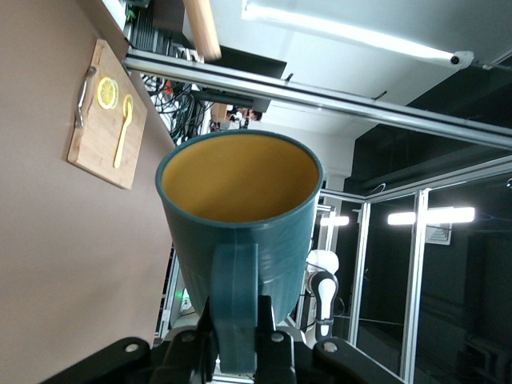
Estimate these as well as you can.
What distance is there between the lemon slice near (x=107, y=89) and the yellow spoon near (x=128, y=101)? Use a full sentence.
The vector from the lemon slice near (x=107, y=89) to the yellow spoon near (x=128, y=101) has a length of 12.5 centimeters.
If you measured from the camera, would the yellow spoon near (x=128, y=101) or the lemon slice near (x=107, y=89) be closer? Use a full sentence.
Of the yellow spoon near (x=128, y=101) and the lemon slice near (x=107, y=89), the camera is closer to the lemon slice.
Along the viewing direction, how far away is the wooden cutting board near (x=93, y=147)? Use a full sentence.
As far as I can tell, the wooden cutting board near (x=93, y=147) is 59.9 centimeters from the camera.
